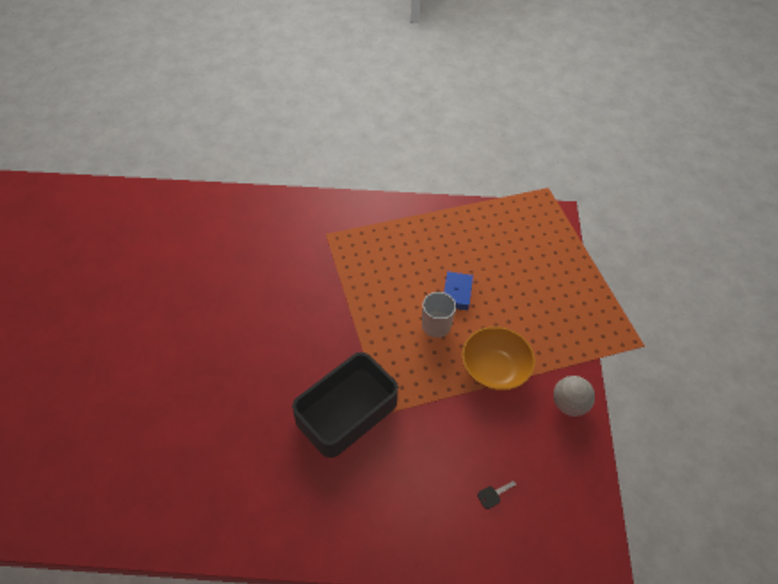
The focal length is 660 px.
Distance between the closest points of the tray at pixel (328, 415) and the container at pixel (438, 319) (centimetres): 11.7
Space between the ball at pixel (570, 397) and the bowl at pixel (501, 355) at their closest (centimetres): 4.0
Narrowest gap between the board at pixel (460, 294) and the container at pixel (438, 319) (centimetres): 1.4
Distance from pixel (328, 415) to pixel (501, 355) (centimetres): 30.2
